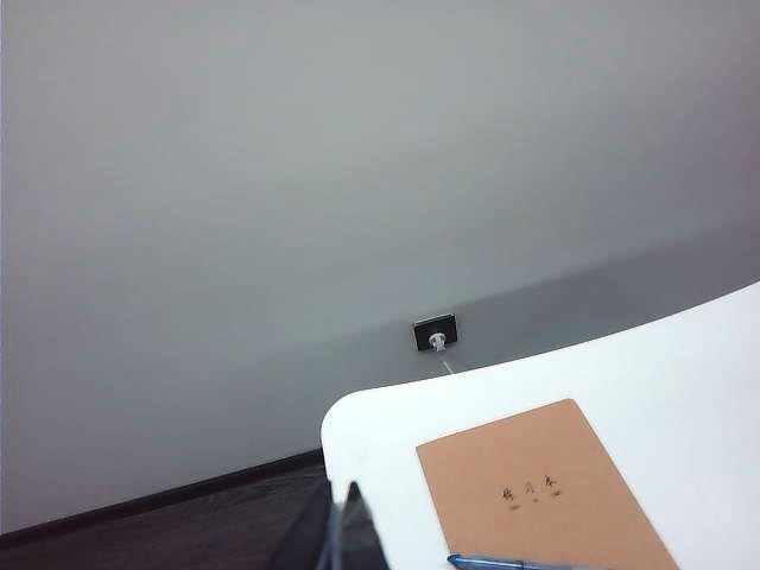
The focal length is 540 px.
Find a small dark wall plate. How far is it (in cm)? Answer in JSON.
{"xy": [444, 323], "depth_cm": 109.9}
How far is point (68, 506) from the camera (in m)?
1.276
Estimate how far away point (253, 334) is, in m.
1.016
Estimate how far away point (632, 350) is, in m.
0.628
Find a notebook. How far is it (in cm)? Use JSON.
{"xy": [526, 486], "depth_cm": 53.2}
